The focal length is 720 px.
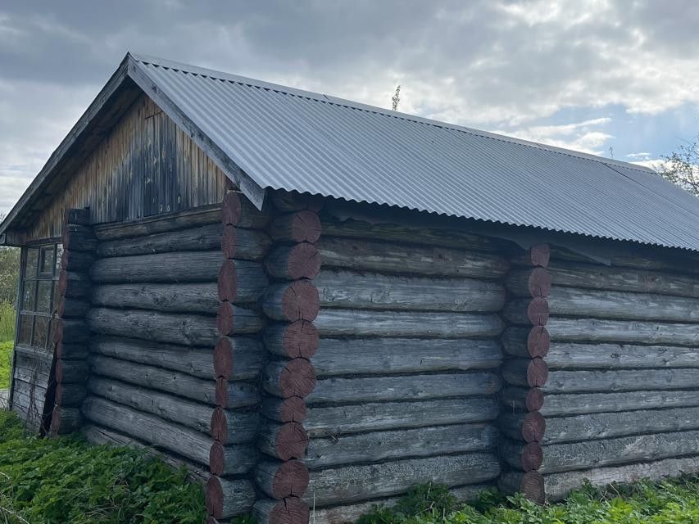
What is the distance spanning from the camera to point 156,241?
26.1 feet

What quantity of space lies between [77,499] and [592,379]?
5844mm

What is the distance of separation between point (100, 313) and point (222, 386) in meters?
3.66

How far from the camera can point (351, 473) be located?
265 inches

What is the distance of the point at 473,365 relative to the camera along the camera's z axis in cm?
764

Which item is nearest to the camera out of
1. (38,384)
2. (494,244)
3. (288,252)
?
(288,252)

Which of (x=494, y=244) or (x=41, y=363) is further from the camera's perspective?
(x=41, y=363)

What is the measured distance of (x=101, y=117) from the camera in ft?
29.3

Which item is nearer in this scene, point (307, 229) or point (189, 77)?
point (307, 229)

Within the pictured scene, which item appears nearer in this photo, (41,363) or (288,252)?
(288,252)

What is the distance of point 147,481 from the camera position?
7.06 m

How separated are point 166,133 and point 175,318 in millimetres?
2022

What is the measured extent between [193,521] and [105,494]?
106 cm

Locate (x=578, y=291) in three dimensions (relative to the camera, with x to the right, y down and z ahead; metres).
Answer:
(2.70, 0.35, 8.51)

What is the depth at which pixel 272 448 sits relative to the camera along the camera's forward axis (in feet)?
19.9

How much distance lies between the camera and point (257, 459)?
627 cm

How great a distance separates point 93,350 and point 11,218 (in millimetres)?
3084

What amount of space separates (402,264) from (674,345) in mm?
4733

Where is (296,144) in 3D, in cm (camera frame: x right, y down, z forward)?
(-55, -121, 746)

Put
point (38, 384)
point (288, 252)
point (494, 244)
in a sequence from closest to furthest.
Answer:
point (288, 252), point (494, 244), point (38, 384)

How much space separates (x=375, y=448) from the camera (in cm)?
692

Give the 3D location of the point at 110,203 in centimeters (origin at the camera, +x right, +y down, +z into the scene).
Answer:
(-298, -73, 903)

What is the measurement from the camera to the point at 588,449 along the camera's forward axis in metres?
8.56
